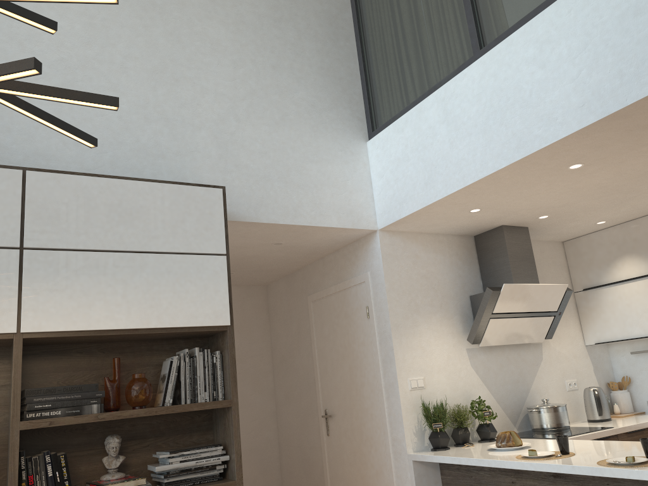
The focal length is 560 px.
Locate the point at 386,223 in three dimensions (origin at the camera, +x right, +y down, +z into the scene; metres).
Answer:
(0.45, -0.14, 4.02)

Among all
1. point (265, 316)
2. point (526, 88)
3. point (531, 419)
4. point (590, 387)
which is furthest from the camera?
point (265, 316)

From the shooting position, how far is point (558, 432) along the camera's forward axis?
397 cm

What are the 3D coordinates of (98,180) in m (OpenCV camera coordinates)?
(-1.14, -0.32, 2.85)

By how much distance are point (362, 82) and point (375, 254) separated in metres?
1.37

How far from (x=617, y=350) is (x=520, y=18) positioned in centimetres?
327

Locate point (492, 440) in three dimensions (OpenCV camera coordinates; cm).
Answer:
(117, 137, 388)

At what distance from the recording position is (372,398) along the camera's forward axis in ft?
13.4

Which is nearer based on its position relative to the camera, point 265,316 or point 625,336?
point 625,336

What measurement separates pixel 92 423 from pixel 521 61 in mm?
2938

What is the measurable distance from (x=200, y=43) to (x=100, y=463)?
8.70 feet

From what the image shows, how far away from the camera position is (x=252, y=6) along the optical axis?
409cm

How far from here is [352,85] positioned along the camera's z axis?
4.37 meters

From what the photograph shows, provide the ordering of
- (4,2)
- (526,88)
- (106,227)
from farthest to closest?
(526,88)
(106,227)
(4,2)

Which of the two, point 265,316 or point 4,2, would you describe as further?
point 265,316

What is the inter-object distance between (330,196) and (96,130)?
5.16 feet

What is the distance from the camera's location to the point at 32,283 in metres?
2.57

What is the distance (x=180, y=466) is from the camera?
275 centimetres

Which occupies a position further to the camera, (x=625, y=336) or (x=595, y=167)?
(x=625, y=336)

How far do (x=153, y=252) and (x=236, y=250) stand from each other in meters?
1.39

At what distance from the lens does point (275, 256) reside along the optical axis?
4.58 metres

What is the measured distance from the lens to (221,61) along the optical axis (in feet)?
12.5

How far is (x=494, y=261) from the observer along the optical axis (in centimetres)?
439
